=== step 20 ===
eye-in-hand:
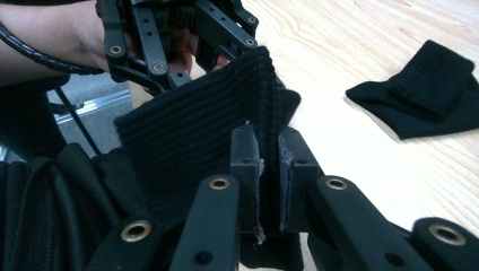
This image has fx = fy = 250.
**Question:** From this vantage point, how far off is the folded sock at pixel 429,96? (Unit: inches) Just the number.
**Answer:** 8.5

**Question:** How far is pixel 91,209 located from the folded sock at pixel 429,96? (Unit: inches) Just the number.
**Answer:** 12.7

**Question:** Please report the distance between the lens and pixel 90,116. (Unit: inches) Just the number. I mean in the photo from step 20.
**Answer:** 44.6

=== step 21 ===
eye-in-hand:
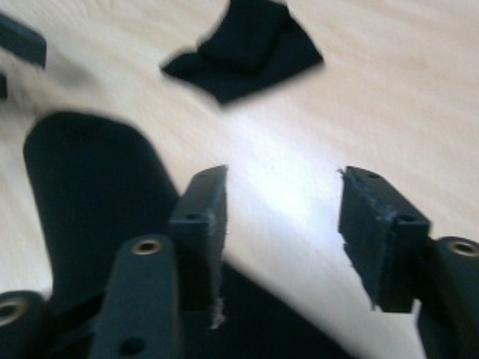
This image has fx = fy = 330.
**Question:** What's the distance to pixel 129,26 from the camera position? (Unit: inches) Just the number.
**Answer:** 12.6

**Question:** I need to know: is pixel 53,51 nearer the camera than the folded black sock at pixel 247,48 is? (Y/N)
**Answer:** N

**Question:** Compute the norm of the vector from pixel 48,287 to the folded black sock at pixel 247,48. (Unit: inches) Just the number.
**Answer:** 7.7

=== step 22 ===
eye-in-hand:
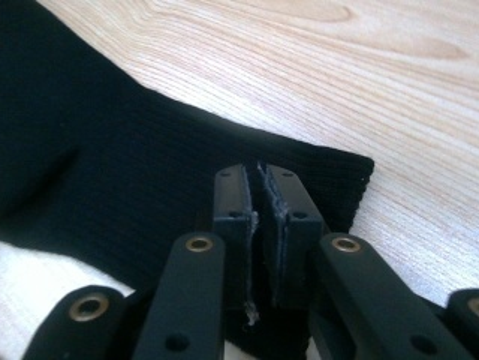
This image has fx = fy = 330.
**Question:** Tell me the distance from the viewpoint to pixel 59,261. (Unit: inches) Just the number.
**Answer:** 4.0

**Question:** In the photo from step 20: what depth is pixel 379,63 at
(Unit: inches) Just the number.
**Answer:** 11.1

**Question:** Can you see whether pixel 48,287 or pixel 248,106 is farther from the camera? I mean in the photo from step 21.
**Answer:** pixel 248,106

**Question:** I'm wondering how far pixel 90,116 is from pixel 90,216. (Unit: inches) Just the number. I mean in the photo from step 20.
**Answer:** 42.5

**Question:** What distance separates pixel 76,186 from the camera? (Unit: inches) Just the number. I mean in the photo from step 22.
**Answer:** 4.4

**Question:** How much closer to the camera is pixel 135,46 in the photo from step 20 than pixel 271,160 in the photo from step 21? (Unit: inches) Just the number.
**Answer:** 2.4

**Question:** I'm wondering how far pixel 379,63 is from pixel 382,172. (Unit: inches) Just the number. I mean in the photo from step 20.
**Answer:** 5.7

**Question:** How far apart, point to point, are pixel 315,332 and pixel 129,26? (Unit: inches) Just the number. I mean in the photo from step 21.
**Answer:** 12.3

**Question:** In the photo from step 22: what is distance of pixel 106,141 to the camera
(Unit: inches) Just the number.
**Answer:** 4.9

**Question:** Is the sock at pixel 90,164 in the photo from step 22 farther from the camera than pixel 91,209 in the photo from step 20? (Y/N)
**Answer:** N

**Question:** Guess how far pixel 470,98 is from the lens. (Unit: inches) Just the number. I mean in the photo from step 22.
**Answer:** 5.2

